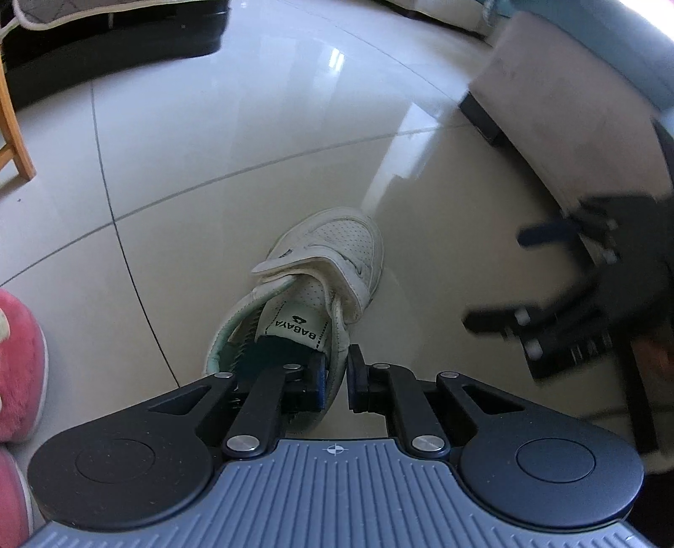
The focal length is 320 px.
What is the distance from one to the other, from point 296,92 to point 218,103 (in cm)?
10.7

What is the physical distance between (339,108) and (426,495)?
41.6cm

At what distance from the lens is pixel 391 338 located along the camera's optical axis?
22.7 centimetres

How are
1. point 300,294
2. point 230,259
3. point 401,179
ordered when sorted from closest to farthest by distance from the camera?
point 300,294, point 230,259, point 401,179

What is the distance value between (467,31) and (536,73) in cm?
144.5

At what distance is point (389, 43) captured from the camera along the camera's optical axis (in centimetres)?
62.2

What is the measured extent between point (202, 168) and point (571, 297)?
29.3 cm

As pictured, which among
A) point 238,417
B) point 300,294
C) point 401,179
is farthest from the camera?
point 401,179

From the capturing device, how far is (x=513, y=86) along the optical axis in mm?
370

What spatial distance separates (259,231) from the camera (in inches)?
9.49

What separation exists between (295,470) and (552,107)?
49.9 centimetres

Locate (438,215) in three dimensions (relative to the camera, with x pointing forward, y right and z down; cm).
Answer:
(31.2, 10.6, -6.5)

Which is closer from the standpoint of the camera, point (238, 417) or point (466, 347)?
point (238, 417)

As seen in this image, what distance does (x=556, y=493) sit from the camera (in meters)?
0.04

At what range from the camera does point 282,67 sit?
40.4 cm

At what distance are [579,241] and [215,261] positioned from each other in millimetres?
512

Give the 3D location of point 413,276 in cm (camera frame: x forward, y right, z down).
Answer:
(26.1, 6.5, -0.1)

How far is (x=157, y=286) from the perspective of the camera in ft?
0.64

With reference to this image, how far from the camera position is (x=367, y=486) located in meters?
0.05

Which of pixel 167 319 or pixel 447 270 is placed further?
pixel 447 270

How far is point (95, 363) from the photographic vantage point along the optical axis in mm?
156

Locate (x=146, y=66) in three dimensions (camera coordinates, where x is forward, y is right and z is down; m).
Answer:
(0.334, -0.286, -0.320)

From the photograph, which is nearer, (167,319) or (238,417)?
(238,417)
